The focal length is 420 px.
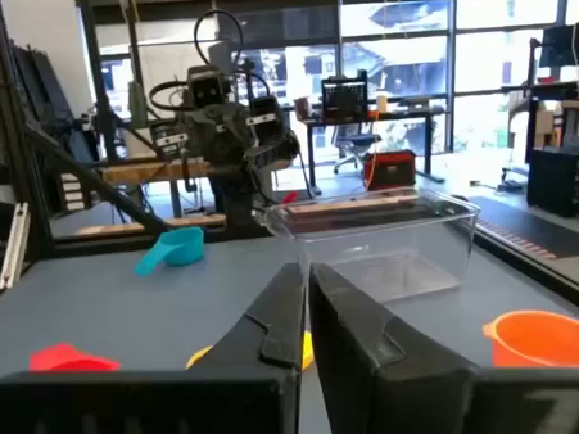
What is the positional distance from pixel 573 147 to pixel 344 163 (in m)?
2.20

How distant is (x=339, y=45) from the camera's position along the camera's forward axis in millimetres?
4863

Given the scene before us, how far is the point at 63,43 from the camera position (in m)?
4.14

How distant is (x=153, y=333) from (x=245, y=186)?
1.120 feet

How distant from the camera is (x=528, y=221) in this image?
11.464ft

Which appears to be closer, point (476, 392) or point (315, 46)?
point (476, 392)

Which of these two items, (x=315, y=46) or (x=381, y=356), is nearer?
(x=381, y=356)

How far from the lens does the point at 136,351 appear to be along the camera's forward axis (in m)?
0.46

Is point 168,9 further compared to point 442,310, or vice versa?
point 168,9

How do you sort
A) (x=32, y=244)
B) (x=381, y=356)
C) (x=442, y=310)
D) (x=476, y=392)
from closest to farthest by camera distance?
(x=476, y=392) → (x=381, y=356) → (x=442, y=310) → (x=32, y=244)

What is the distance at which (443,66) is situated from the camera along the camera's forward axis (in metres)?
4.97

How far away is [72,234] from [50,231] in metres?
0.08

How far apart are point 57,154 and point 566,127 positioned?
173.43 inches

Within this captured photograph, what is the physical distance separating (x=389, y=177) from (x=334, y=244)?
4.35m

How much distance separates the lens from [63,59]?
4.17 meters

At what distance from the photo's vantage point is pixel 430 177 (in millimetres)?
4859

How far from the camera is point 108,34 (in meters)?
4.28

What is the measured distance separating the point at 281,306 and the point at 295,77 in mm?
5102

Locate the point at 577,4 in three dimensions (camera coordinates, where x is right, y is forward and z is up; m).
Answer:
(3.142, 4.631, 2.323)

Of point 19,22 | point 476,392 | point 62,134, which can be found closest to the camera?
point 476,392

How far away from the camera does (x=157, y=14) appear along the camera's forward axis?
463.6 centimetres

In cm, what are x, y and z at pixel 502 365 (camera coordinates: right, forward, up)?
(17.1, 33.9, -11.9)

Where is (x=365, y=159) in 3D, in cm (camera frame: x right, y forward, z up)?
(86.5, 482.9, 65.6)
